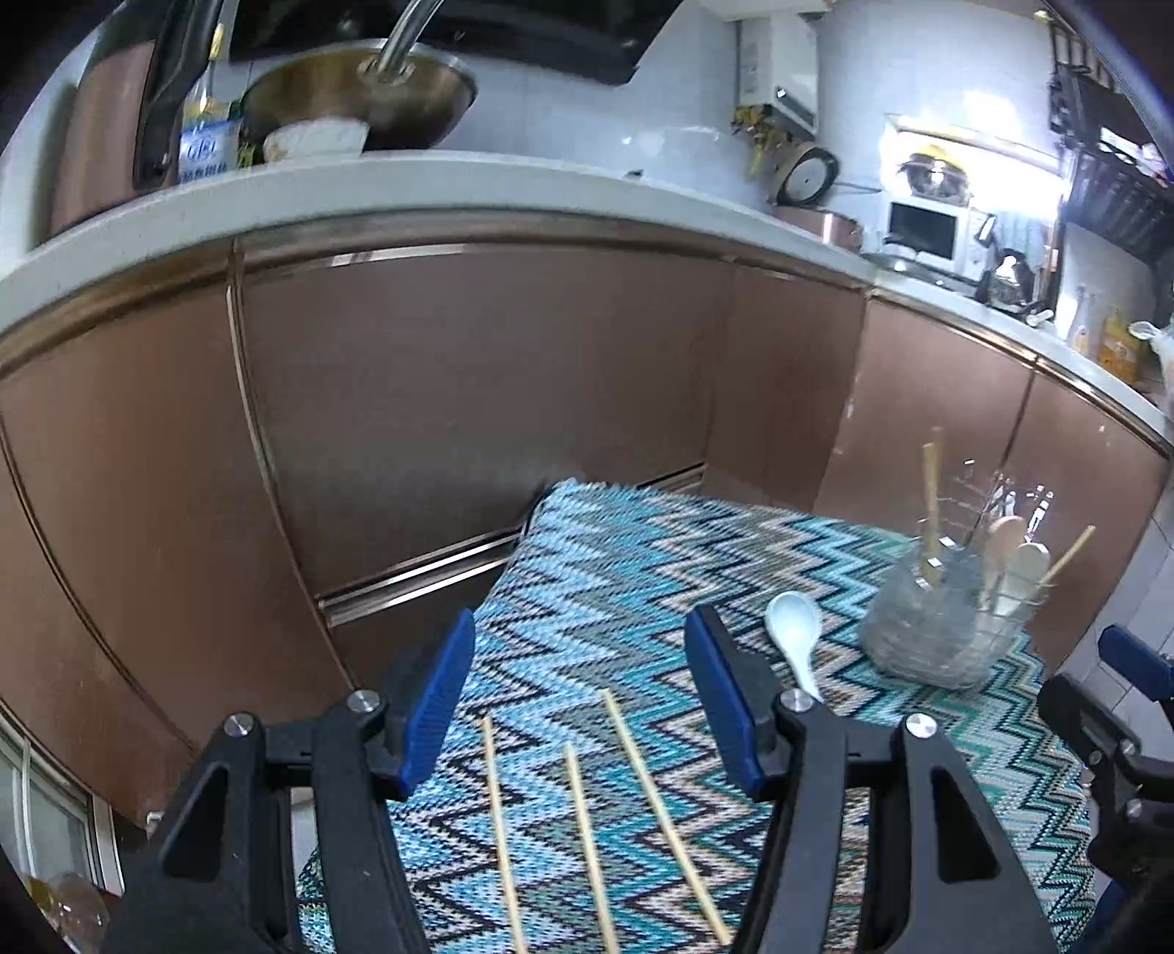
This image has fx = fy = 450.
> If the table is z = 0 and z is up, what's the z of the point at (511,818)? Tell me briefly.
Its height is 0.0 in.
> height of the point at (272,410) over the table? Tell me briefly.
Its height is 6.3 in.
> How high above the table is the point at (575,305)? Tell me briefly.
Its height is 8.0 in.
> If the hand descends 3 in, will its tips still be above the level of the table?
yes
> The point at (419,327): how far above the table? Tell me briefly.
It's 7.8 in up.
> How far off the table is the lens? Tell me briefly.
It's 10.7 in up.
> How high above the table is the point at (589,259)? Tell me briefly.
Its height is 9.8 in.
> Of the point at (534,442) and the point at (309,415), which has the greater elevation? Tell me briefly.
The point at (309,415) is higher.
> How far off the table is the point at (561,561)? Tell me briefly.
It's 0.0 in up.
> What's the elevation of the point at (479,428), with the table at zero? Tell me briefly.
It's 3.6 in up.
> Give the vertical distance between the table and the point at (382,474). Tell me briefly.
It's 2.9 in up.
